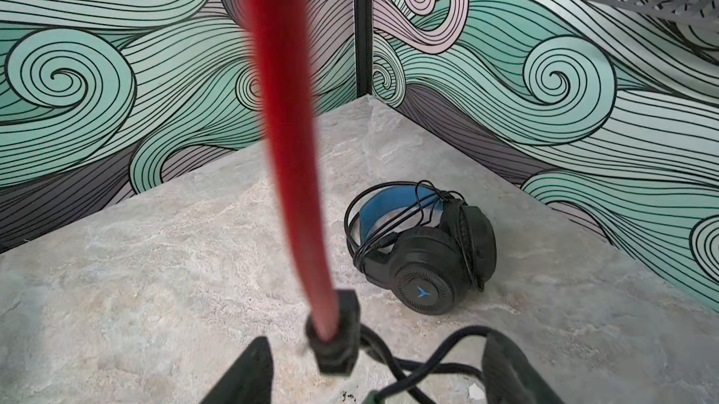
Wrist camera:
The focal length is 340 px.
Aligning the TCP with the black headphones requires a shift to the right.
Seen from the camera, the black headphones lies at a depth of thirty-nine centimetres.
